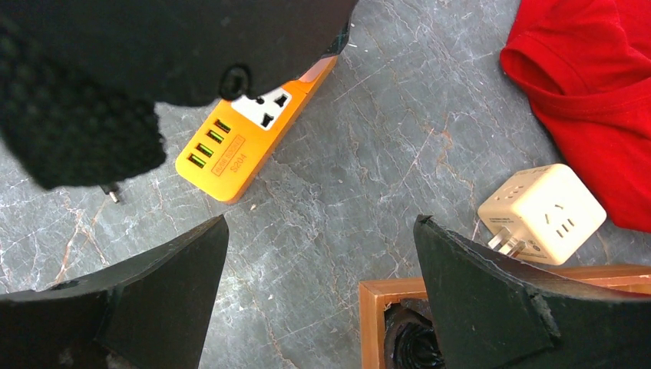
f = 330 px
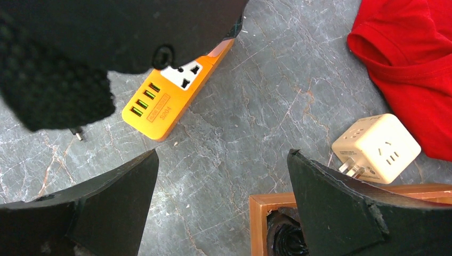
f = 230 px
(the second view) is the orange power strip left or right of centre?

left

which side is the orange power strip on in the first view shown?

left

